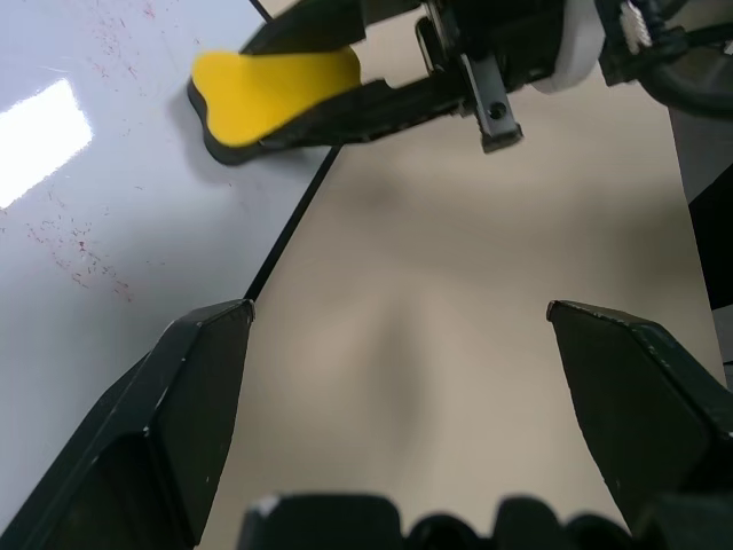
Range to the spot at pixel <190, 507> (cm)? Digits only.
6.7
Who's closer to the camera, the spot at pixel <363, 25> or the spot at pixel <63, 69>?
spot at pixel <63, 69>
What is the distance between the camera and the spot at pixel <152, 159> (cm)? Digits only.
14.9
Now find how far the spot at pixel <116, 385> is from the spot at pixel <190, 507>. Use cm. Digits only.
2.1
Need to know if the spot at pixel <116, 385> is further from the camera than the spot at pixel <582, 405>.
No.
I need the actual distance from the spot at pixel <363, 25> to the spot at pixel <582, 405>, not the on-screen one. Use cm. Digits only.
14.7
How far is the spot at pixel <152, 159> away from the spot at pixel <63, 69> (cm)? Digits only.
3.5
